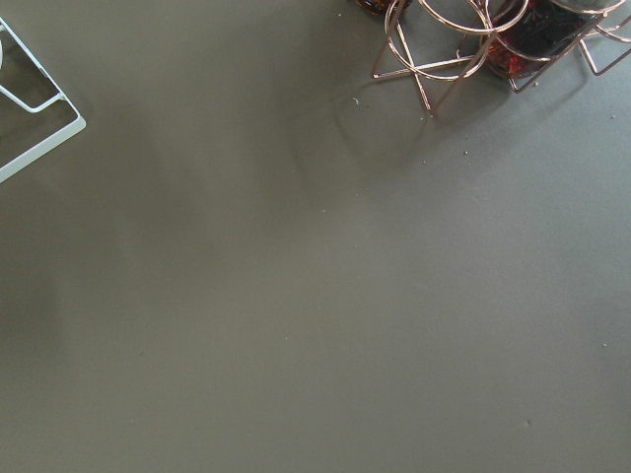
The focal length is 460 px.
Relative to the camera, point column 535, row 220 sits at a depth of 40.3 centimetres.
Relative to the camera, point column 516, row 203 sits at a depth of 40.4 centimetres.
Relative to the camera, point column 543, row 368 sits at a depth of 37.7 centimetres.
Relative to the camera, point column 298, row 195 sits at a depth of 38.2 centimetres.
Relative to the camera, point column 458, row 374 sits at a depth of 36.7 centimetres.
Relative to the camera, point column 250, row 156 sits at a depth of 38.4 centimetres.
